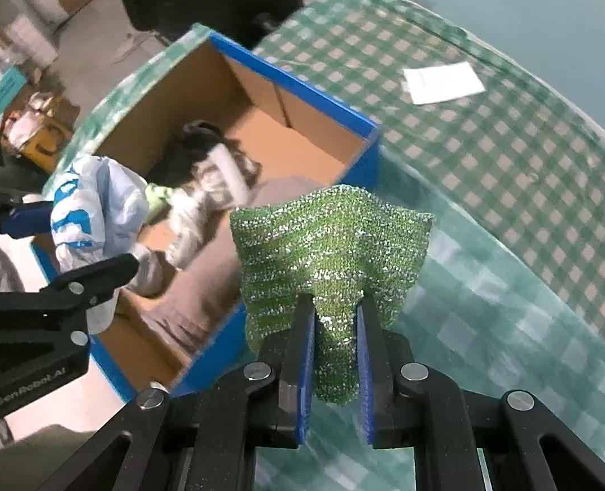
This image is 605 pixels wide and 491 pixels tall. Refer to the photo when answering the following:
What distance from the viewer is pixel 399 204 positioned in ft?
1.150

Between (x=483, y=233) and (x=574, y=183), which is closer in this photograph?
(x=483, y=233)

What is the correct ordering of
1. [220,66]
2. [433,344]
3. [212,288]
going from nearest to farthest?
1. [212,288]
2. [433,344]
3. [220,66]

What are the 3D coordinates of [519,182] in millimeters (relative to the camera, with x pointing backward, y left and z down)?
(-659, -482, -135)

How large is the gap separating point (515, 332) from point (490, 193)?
45.4cm

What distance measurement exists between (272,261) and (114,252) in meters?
0.089

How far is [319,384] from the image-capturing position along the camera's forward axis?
12.1cm

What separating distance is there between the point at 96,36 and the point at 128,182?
7.603 feet

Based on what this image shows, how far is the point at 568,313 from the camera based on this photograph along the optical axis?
28.8 cm

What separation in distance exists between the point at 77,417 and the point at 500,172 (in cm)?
105.8

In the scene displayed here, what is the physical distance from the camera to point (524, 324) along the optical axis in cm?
29.8

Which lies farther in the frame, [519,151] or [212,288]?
[519,151]

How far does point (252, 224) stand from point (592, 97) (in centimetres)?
87.0

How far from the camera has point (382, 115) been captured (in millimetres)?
756

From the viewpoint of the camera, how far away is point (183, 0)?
80.4 centimetres

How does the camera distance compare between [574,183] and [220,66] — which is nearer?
[220,66]

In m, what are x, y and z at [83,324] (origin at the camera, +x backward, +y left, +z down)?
(-0.116, 0.087, 0.033)

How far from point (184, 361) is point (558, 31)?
0.906 metres

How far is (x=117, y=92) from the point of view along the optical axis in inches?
17.80

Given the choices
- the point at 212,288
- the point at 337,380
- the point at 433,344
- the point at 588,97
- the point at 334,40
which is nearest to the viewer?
the point at 337,380

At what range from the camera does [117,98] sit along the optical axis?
453 mm

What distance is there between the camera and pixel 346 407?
31.2 centimetres

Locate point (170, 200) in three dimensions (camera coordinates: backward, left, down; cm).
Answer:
(-35.7, 14.4, -4.7)
